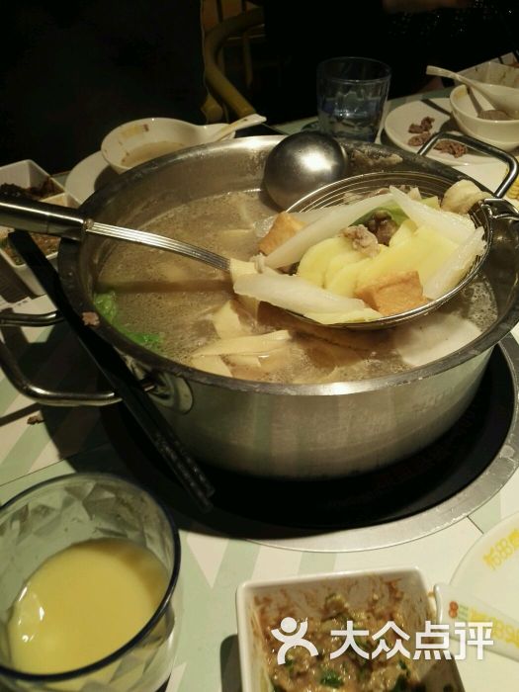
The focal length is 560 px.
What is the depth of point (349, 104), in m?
0.625
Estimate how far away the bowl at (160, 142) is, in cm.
61.9
